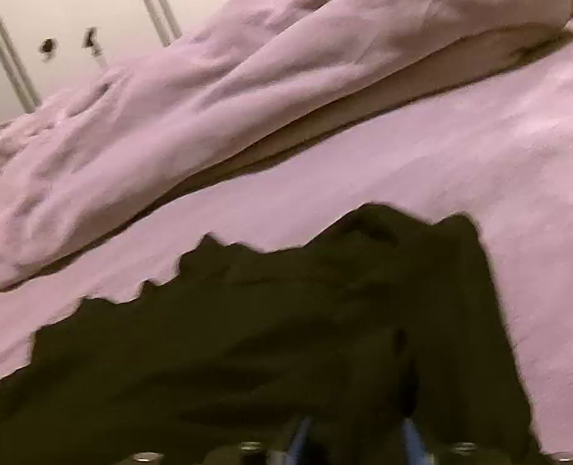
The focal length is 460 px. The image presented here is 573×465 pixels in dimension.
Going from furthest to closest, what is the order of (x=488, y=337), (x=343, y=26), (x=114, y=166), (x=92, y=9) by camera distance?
(x=92, y=9) → (x=114, y=166) → (x=343, y=26) → (x=488, y=337)

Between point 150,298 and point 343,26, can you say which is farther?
point 343,26

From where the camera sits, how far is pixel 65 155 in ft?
1.970

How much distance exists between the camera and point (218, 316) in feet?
0.830

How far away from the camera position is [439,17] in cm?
42.2

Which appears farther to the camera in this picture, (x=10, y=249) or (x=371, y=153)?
(x=10, y=249)

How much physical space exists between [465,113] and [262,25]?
1.013 ft

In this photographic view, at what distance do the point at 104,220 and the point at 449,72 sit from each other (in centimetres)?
41.6

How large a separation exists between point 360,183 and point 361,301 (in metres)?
0.150

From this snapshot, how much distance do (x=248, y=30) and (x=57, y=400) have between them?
492 mm

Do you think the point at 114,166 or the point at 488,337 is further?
the point at 114,166

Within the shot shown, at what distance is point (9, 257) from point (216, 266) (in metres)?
0.429

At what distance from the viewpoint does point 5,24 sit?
1838 mm

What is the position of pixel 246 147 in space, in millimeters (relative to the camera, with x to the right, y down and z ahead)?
(-43, -90, 481)

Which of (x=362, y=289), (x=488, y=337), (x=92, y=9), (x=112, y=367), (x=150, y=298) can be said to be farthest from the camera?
(x=92, y=9)

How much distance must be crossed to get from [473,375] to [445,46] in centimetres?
40.2

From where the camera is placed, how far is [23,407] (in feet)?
0.915

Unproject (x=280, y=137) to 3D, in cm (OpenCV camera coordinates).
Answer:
(-0.8, -10.0, 47.9)

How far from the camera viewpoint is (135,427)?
0.200m

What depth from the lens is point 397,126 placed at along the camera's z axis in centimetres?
41.8

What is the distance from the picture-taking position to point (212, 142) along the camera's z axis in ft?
1.579

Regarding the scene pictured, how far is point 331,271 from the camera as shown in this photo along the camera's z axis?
23.6 centimetres

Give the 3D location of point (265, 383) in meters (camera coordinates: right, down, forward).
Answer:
(-0.010, 0.065, 0.195)
